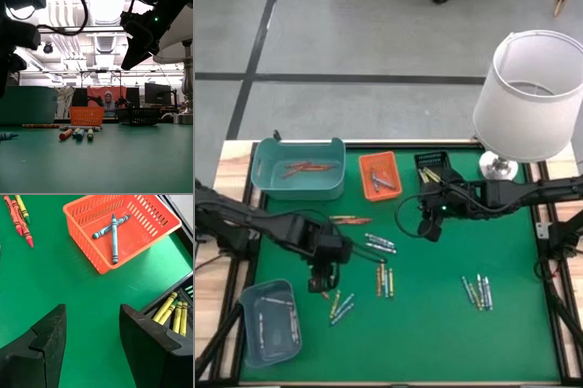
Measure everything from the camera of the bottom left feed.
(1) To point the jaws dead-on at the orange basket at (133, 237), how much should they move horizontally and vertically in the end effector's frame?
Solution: 84 mm right, 15 mm up
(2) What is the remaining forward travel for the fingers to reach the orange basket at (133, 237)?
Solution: 239 mm
